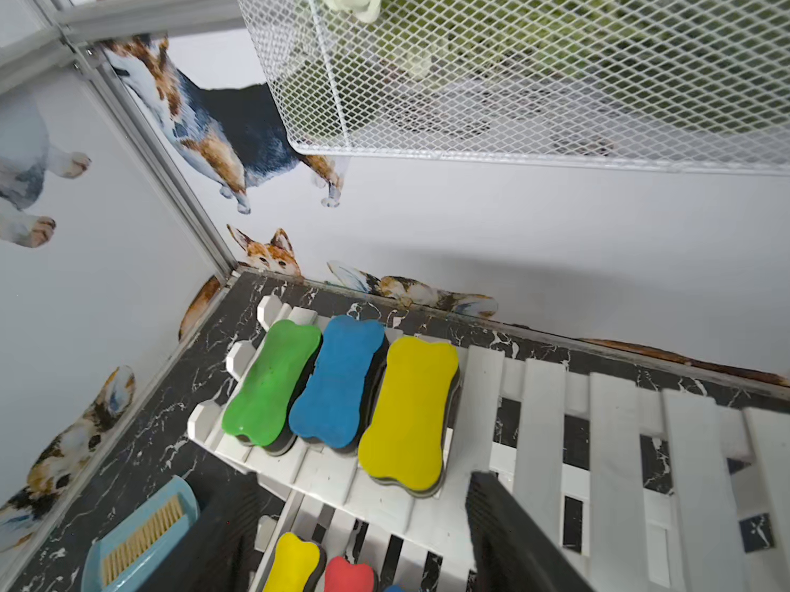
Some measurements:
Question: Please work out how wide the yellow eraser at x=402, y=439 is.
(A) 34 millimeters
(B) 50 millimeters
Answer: A

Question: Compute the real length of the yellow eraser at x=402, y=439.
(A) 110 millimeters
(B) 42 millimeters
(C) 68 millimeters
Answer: C

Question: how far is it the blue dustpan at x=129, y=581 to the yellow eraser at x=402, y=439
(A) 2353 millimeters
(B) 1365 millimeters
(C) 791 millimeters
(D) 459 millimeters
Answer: D

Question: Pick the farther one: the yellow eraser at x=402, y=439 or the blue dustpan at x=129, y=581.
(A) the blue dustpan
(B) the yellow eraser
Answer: A

